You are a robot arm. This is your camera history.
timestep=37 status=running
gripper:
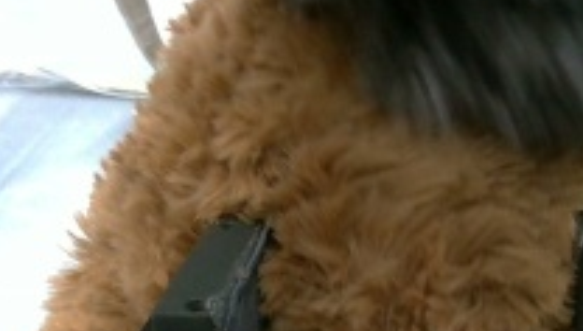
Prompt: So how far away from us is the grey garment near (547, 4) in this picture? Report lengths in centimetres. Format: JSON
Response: {"result_cm": 7.9}

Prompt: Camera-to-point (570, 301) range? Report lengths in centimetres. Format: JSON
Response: {"result_cm": 8.5}

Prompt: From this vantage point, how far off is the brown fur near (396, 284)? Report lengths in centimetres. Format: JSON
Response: {"result_cm": 9.6}

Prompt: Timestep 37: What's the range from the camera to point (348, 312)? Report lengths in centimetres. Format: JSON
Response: {"result_cm": 8.8}

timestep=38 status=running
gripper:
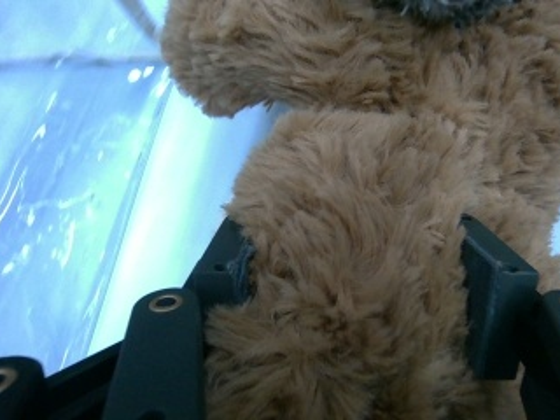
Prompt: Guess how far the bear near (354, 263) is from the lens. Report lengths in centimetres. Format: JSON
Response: {"result_cm": 8.8}

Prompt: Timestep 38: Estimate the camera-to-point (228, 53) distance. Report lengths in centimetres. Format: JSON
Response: {"result_cm": 13.2}

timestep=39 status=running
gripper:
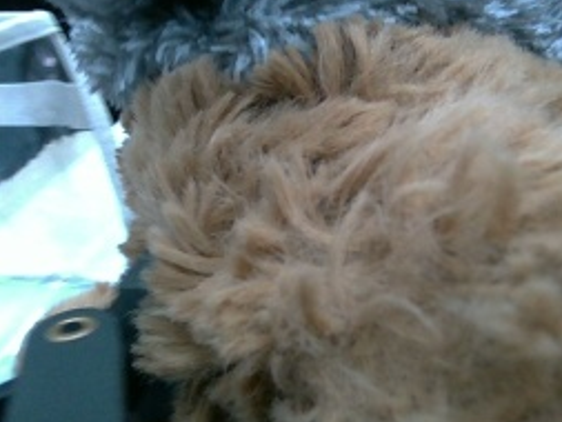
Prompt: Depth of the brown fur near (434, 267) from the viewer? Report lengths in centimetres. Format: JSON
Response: {"result_cm": 5.9}

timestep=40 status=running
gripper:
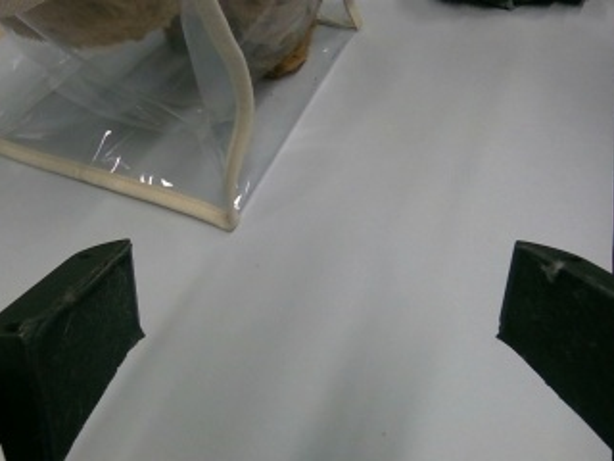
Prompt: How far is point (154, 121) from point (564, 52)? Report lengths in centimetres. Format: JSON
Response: {"result_cm": 34.4}

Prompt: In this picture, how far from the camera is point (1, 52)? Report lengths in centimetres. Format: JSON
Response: {"result_cm": 34.7}

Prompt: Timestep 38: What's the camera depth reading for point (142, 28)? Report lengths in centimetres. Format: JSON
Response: {"result_cm": 25.7}

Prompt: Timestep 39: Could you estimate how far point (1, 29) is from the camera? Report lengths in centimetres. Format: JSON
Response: {"result_cm": 22.1}

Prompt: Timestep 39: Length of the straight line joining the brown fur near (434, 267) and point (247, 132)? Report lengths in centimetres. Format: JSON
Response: {"result_cm": 3.6}

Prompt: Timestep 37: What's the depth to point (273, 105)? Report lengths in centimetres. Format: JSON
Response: {"result_cm": 9.9}

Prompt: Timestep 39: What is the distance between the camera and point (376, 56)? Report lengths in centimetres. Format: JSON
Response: {"result_cm": 7.4}

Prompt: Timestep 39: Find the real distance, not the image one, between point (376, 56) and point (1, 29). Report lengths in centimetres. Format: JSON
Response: {"result_cm": 20.8}

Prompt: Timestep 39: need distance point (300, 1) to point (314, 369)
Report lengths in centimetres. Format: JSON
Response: {"result_cm": 5.9}

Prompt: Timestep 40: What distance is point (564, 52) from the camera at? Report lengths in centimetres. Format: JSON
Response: {"result_cm": 36.5}

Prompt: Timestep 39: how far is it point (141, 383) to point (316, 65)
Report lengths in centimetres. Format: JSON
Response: {"result_cm": 5.6}

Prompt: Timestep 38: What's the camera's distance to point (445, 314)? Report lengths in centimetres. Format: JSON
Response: {"result_cm": 8.3}

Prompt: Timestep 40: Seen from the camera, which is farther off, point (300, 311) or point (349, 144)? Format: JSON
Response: {"result": "point (349, 144)"}

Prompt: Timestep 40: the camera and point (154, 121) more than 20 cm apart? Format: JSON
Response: {"result": true}

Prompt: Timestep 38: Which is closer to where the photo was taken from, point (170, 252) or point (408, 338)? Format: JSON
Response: {"result": "point (408, 338)"}

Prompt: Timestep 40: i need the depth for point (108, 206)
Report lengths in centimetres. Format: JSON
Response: {"result_cm": 25.4}

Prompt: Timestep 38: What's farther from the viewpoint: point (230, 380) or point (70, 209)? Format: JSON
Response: {"result": "point (70, 209)"}

